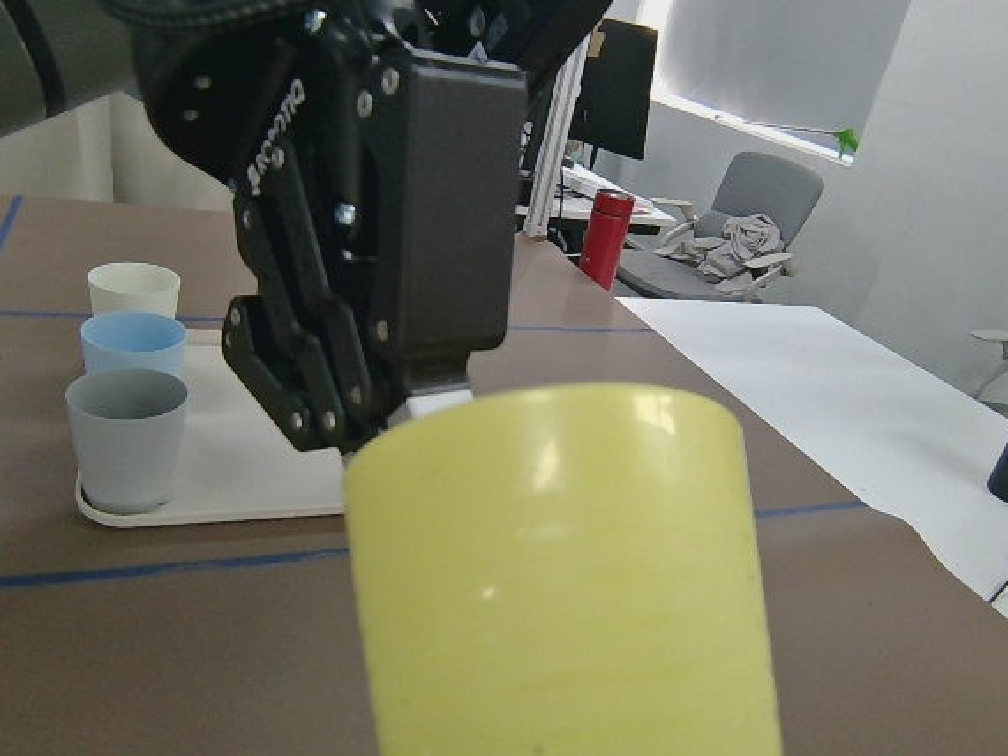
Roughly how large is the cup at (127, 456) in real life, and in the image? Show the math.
Actual size ~ 10.1 cm
Opposite edges: (127, 370), (127, 513)
Size in pixels = 513 - 370 = 143 px
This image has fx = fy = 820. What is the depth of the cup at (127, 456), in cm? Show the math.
Distance = focal length * actual size / size in pixels = 820 * 10.1 / 143 = 57.9 cm
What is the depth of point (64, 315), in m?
0.830
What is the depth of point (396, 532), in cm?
14.0
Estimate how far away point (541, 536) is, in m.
0.127
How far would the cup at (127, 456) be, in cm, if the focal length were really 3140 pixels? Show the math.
Distance = focal length * actual size / size in pixels = 3140 * 10.1 / 143 = 221.8 cm
